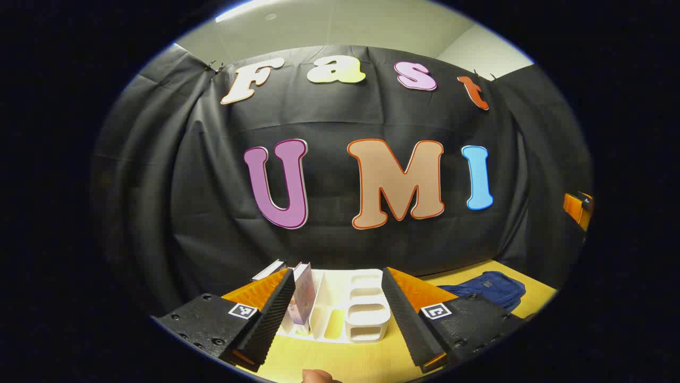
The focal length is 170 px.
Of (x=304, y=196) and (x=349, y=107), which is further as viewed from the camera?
(x=349, y=107)

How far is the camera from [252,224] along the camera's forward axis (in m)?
0.56

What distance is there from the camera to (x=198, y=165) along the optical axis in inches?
19.42

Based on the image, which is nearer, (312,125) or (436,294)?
(436,294)

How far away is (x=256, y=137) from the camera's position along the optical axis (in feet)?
1.74

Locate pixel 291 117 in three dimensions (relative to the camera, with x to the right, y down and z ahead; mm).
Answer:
(-170, -304, 522)

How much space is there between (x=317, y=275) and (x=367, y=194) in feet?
1.06

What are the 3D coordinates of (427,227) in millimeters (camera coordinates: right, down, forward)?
(311, 136, 527)

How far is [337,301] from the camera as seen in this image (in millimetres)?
456

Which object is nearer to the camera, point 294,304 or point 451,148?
point 294,304

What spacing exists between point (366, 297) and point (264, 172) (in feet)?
1.72

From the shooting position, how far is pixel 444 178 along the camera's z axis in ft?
1.69

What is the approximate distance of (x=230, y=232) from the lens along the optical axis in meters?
0.55

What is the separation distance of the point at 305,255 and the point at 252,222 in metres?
0.24

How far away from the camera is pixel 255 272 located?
0.60 m

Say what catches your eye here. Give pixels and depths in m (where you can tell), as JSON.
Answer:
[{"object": "white bookshelf", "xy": [350, 306], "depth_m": 0.316}, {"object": "blue schoolbag", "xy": [486, 287]}, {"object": "pinkish cover", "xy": [303, 293], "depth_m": 0.352}, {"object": "yellow table", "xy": [340, 361]}]

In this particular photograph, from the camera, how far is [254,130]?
531 mm

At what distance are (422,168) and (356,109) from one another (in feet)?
1.05
